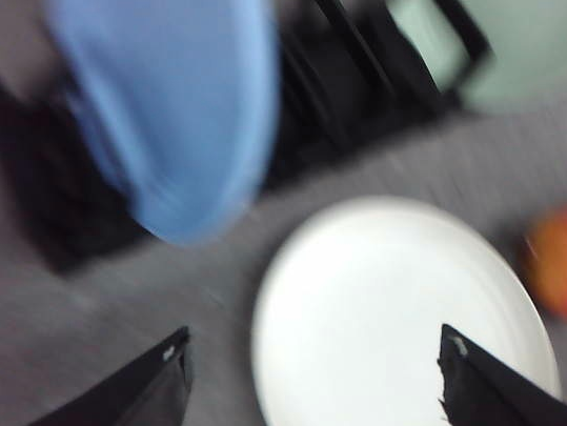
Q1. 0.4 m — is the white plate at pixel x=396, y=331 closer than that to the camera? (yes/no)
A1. yes

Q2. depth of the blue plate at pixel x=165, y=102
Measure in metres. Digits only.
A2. 0.291

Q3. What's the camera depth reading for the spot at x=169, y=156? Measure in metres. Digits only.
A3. 0.301

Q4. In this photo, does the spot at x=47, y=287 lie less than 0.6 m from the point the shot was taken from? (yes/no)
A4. yes

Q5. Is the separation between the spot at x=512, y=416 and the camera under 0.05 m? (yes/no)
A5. no

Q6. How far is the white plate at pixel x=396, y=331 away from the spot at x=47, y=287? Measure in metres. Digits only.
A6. 0.228

